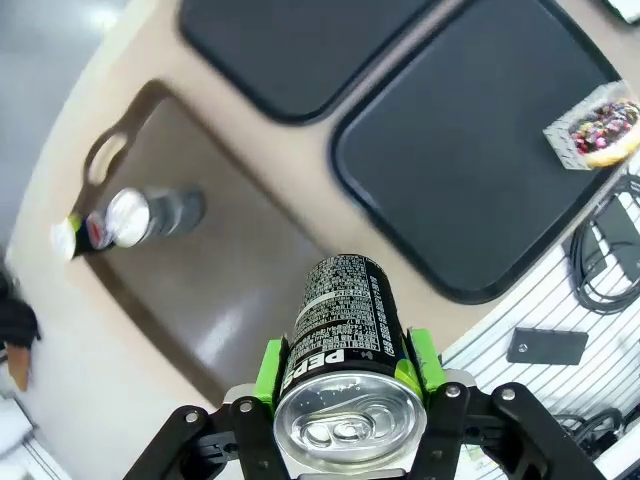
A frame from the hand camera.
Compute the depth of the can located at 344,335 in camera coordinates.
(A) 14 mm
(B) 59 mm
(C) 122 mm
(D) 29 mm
C
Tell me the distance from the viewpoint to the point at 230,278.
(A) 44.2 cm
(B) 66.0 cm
A
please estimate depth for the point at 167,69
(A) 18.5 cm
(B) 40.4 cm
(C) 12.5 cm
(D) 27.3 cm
B
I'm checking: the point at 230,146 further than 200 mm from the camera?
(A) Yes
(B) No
A
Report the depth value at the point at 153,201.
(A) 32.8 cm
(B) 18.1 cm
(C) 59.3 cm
A
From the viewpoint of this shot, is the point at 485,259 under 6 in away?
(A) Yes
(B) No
B
